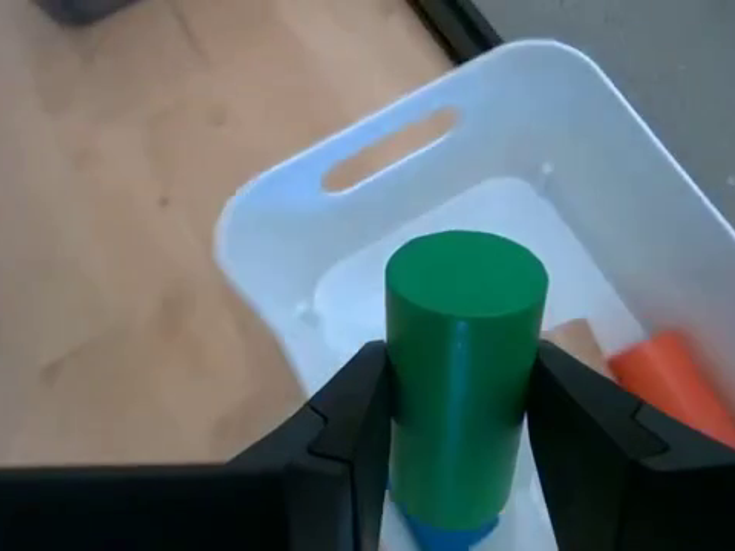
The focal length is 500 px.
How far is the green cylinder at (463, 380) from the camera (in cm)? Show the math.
Actual size ≈ 2.3 cm
Edge pixels: (395, 380), (527, 380)
Size in the image = 527 − 395 = 132 px
Distance = focal length × actual size ÷ size in the image = 500 × 2.3 ÷ 132 = 8.7 cm
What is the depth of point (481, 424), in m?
0.088
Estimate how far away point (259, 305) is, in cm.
16.4
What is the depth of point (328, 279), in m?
0.229
